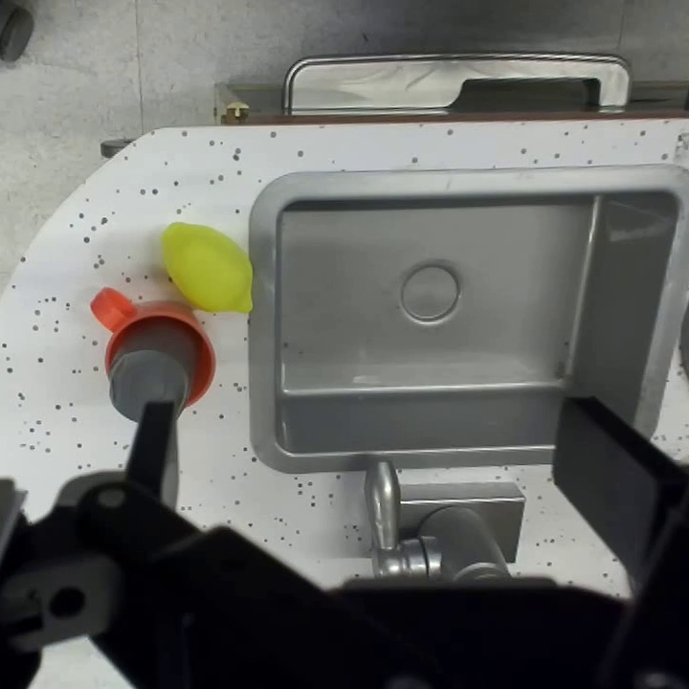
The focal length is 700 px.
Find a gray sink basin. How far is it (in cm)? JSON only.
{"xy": [470, 293], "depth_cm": 47.1}
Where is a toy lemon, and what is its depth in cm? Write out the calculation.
Pixel: (207, 261)
Opposite edges: (166, 267), (251, 267)
Size in pixels = 251 - 166 = 85 px
True size: about 4.4 cm
Depth = focal length * true size / size in pixels = 700 * 4.4 / 85 = 36.2 cm
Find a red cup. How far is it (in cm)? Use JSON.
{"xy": [122, 314], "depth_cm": 36.5}
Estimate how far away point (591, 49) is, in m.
0.87
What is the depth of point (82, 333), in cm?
40.3
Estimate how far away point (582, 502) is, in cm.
15.1
